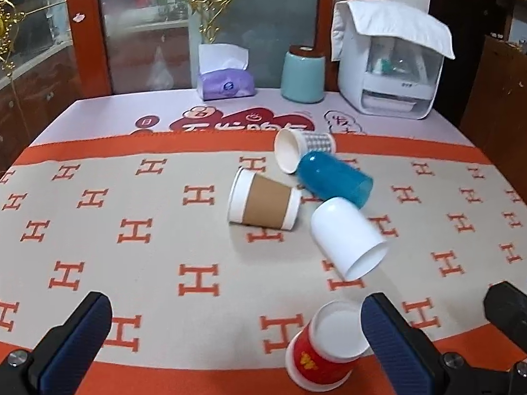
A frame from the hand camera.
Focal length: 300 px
> Checking: how far is the purple tissue box from my camera right now? Round it.
about 68 cm
> Checking: how far is the teal canister from my camera right now? Round it.
about 65 cm
> Checking: how far is the checked paper cup at (302, 148) from my camera right now? Round it.
about 44 cm
> Checking: how far is the towel from my camera right now? Round it.
about 49 cm
> Checking: how far is the brown-sleeved paper cup at (265, 205) from my camera right now? Round it.
about 36 cm
> Checking: how far is the red paper cup at (318, 349) from my camera right now? Round it.
about 20 cm
> The brown-sleeved paper cup at (265, 205) — how wide is it in reality? Round it.
about 9 cm
